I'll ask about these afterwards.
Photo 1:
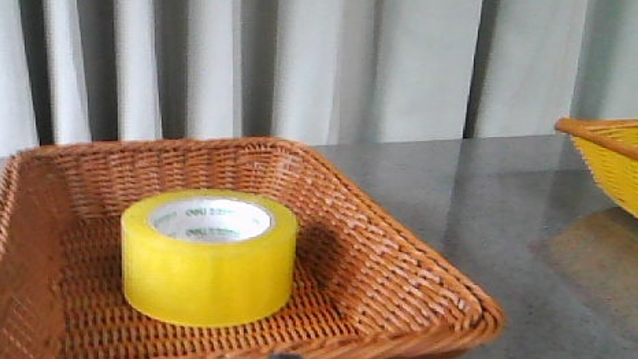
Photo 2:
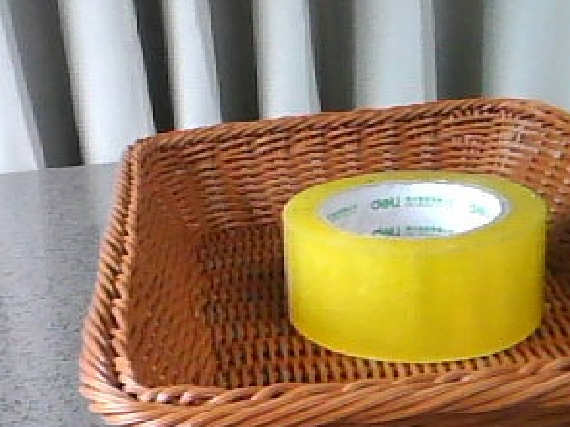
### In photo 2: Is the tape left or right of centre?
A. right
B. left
A

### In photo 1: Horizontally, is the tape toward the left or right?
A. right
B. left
B

